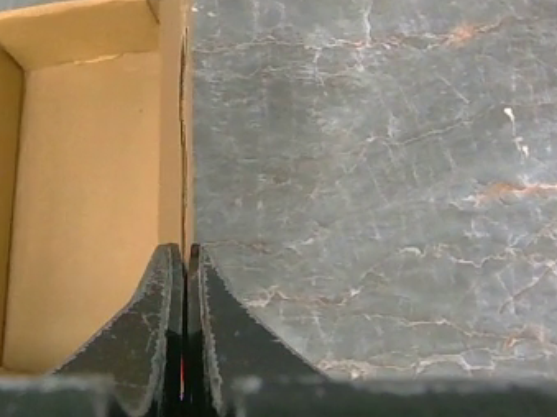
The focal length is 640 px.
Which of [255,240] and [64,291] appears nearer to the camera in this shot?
[64,291]

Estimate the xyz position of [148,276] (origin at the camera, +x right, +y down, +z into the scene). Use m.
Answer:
(-0.025, 0.013, 0.123)

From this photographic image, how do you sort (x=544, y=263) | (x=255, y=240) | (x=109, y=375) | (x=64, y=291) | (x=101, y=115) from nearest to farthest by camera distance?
(x=109, y=375) < (x=64, y=291) < (x=101, y=115) < (x=255, y=240) < (x=544, y=263)

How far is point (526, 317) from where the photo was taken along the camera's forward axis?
39.3cm

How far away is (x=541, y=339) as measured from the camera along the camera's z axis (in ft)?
1.291

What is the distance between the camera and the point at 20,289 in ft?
1.014

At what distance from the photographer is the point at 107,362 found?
8.4cm

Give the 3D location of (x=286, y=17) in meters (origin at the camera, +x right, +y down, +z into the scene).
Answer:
(0.004, -0.116, 0.389)

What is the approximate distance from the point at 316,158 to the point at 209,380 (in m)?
0.306

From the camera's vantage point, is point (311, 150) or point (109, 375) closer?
point (109, 375)

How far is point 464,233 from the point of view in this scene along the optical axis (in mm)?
393

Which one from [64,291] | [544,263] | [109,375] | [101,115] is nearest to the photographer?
[109,375]

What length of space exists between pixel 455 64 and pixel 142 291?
1.115 feet

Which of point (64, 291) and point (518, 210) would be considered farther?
point (518, 210)

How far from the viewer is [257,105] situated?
377 mm

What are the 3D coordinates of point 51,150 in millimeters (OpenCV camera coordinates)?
(-120, -31, 328)

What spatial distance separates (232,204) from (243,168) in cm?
2.2

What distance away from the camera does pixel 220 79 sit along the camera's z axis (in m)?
0.374

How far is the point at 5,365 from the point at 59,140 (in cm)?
11.8

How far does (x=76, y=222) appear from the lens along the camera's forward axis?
321 mm

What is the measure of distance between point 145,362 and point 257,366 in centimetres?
1.5

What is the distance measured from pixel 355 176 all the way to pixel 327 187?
1.8cm

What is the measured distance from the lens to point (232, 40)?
14.94 inches
